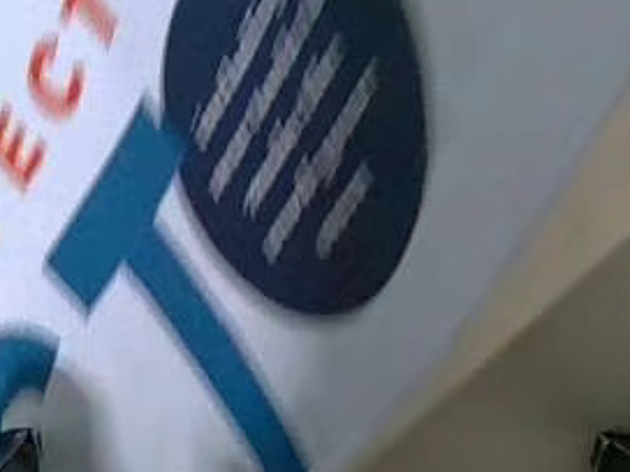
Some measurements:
the point at <8, 257> observed depth = 10.3 centimeters
measured distance the point at <209, 165> to the point at <195, 223> = 0.6 centimeters
the point at <54, 98> camera range = 9.5 centimeters
depth at the point at <135, 288> = 9.5 centimeters
depth to the point at <151, 225> = 8.9 centimeters
